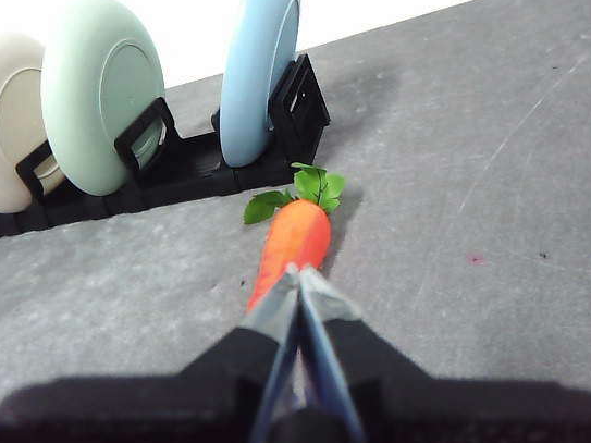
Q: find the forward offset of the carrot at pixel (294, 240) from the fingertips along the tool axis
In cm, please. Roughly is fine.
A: 17
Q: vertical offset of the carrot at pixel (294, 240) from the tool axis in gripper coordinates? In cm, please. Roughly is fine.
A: down: 7
